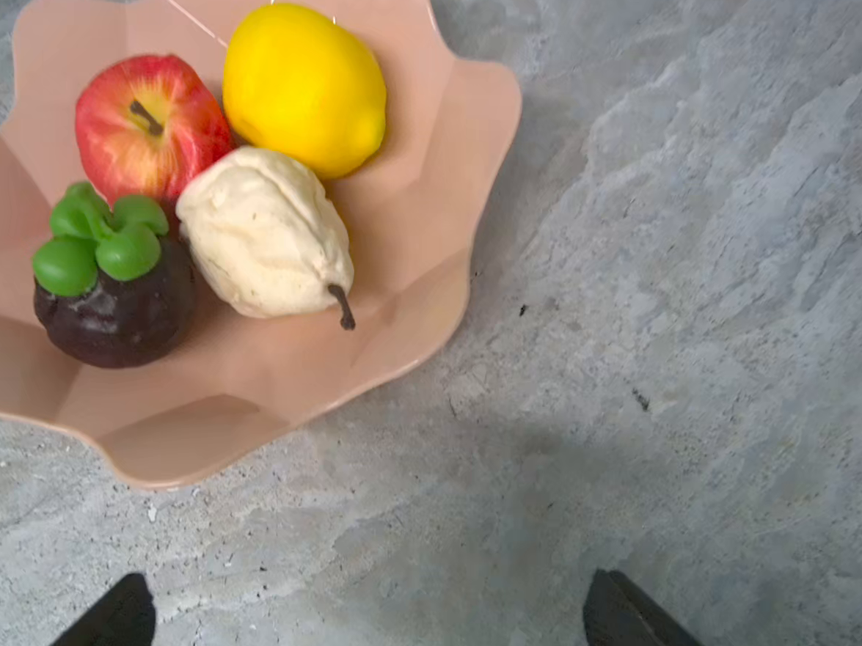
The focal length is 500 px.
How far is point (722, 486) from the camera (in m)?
0.192
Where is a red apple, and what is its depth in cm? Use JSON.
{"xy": [150, 120], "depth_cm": 19.9}
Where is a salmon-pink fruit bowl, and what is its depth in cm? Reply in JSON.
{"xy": [174, 417], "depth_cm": 18.3}
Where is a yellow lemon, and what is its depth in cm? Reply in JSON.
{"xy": [301, 83], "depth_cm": 19.9}
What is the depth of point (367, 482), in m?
0.209
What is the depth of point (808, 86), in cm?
25.0
